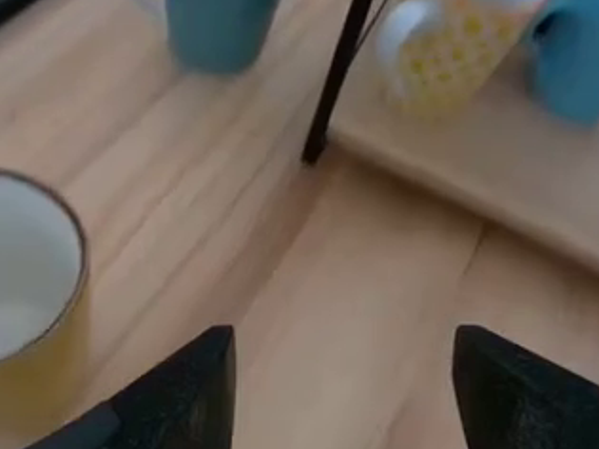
**Question:** closest to cam between pixel <550, 160> and pixel <263, 311>?
**Answer:** pixel <263, 311>

**Question:** How far is pixel <432, 409> from where the picture was taken in mm? Number only.
**Answer:** 376

**Question:** Pixel <154, 267> closer than 500 mm to the lens? (Y/N)
**Answer:** Y.

**Question:** Is distance camera to pixel <181, 147> smaller than 270 mm? (Y/N)
**Answer:** N.

**Question:** What's the as-the-crow-flies distance from pixel <181, 147> to pixel <386, 411> in mm? Number only.
**Answer:** 229

**Question:** Pixel <386, 411> — depth in mm? Number only.
**Answer:** 368

